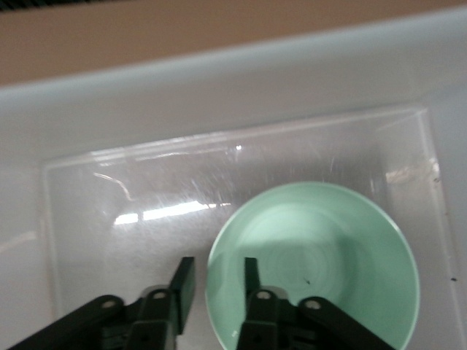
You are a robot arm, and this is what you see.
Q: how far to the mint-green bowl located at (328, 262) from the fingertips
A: 88 mm
